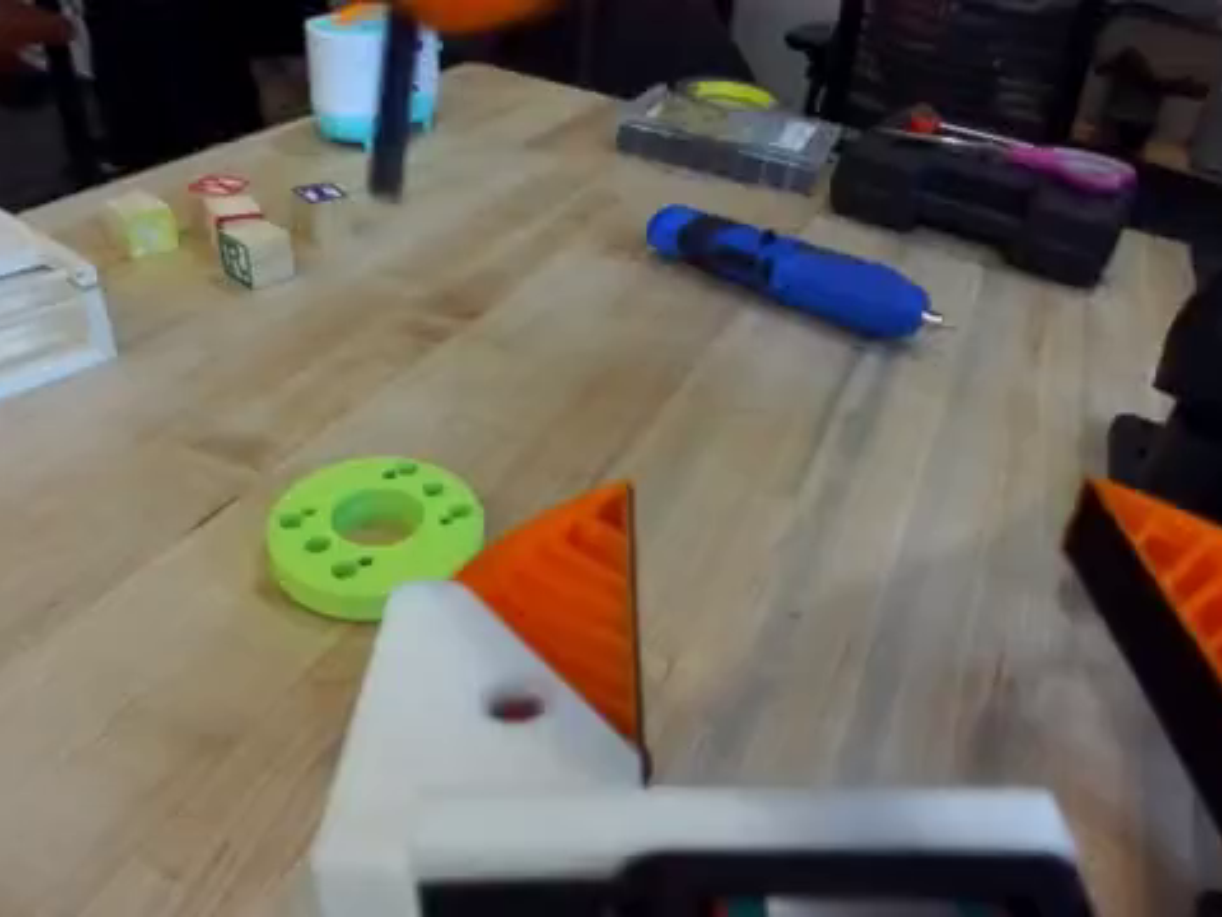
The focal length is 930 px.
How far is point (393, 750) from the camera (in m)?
0.124
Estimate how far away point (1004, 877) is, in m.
0.105
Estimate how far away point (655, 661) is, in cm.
37.4
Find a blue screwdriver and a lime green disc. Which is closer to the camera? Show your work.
Blue screwdriver: pixel (787, 268), depth ≈ 62.2 cm
Lime green disc: pixel (367, 531), depth ≈ 40.6 cm
Comparison: 40.6 < 62.2
Answer: lime green disc
